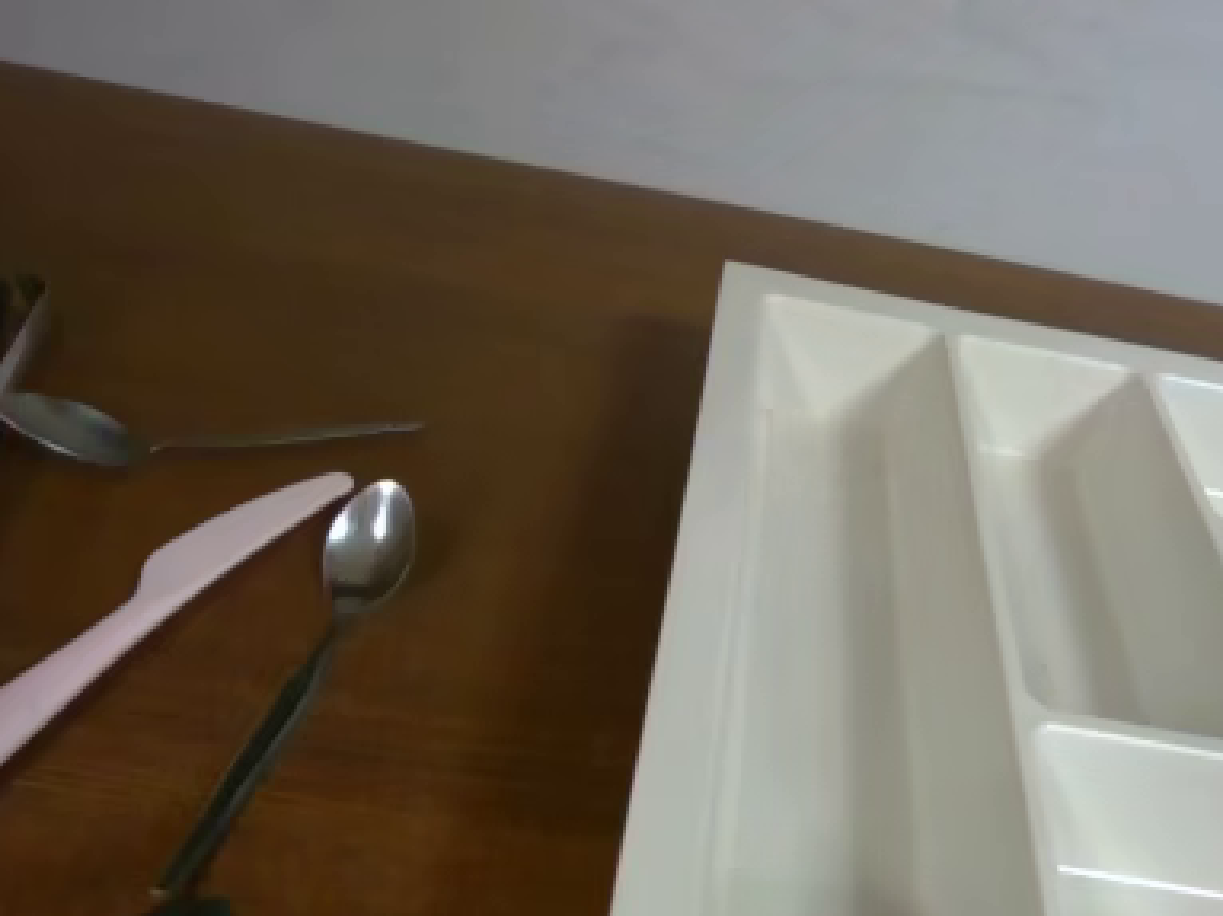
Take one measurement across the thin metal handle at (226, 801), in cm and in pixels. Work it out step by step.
Real span: about 8.0 cm
Endpoints: (163, 895), (334, 644)
Span in pixels = sqrt((334 - 163)^2 + (895 - 644)^2) = 304 px
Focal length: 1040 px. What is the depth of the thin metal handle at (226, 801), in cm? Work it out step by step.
Distance = focal length * real span / span in pixels = 1040 * 8.0 / 304 = 27.4 cm
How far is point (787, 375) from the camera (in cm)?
41.5
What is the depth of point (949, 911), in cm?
25.4
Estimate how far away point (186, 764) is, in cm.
26.0
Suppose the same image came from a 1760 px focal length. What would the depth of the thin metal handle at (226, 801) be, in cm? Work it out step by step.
Distance = focal length * real span / span in pixels = 1760 * 8.0 / 304 = 46.3 cm
